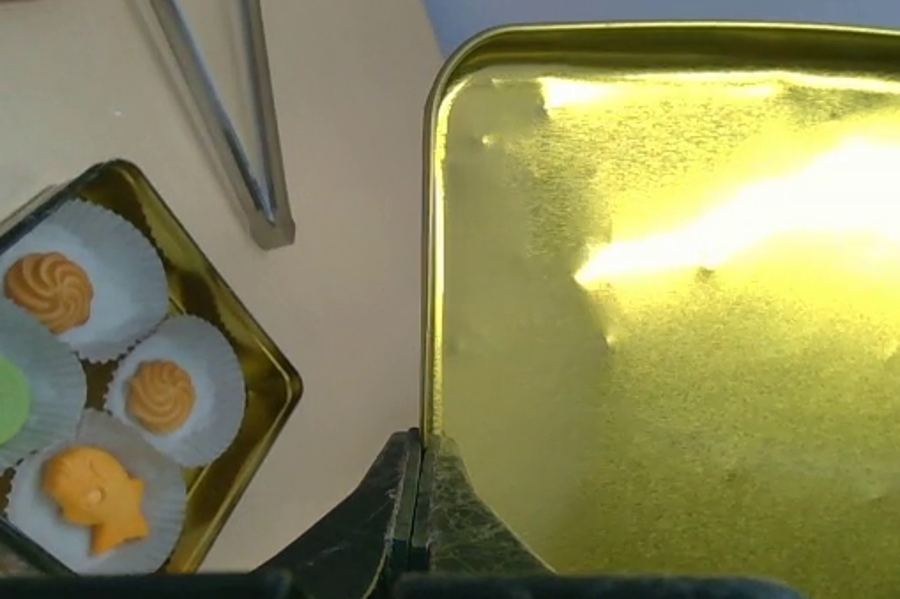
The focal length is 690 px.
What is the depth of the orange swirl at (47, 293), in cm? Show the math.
Physical span ~ 3.3 cm
Edge pixels: (32, 314), (72, 262)
Span in pixels = sqrt((72 - 32)**2 + (314 - 262)**2) = 66 px
Distance = focal length * physical span / span in pixels = 690 * 3.3 / 66 = 34.5 cm
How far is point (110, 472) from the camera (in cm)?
34.7
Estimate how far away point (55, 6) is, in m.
0.375
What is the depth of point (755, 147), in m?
0.140
